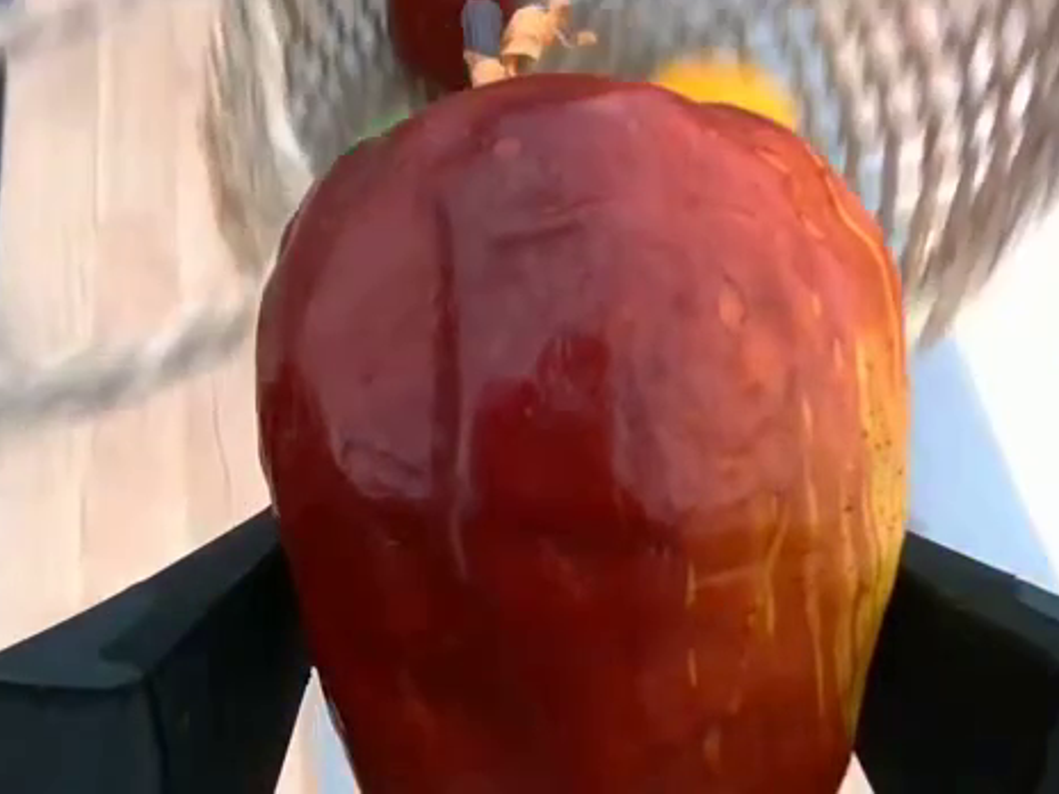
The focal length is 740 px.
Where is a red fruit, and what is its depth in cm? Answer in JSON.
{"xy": [583, 350], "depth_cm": 6.3}
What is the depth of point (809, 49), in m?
0.39
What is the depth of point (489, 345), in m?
0.06
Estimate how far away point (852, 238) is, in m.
0.07
